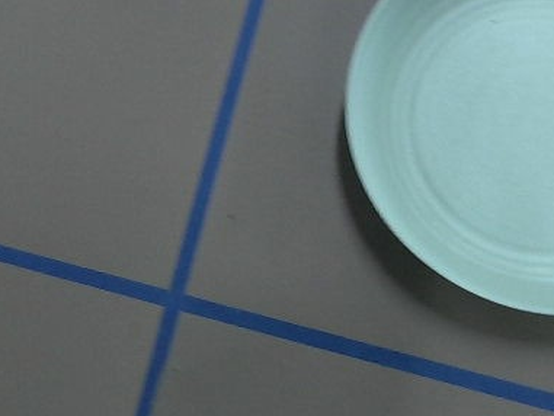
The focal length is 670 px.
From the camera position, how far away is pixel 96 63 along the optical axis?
0.442m

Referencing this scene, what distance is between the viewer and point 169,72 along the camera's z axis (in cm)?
43.6

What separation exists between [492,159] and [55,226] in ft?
0.883

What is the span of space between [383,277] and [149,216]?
0.148m

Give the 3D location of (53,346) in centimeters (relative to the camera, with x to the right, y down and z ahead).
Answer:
(-13.4, 8.3, 40.9)

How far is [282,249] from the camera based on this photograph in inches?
15.97

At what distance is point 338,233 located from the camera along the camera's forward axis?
403mm

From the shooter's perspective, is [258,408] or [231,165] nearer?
[258,408]

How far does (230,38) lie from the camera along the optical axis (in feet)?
1.433

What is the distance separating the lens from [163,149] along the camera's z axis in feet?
1.399

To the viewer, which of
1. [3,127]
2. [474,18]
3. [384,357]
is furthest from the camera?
[3,127]

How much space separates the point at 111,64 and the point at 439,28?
0.209 meters

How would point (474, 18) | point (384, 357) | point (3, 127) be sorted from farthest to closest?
1. point (3, 127)
2. point (474, 18)
3. point (384, 357)

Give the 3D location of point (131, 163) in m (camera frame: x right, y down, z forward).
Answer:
(-0.090, -0.028, 0.427)

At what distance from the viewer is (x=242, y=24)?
43.6cm

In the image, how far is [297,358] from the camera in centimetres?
39.2

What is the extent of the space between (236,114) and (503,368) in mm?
223

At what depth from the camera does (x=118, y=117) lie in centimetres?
43.4

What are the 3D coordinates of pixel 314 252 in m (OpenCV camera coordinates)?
(0.023, 0.027, 0.403)

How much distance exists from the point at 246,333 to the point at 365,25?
0.196 meters

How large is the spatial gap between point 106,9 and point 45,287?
7.21 inches

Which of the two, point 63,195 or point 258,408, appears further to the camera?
point 63,195
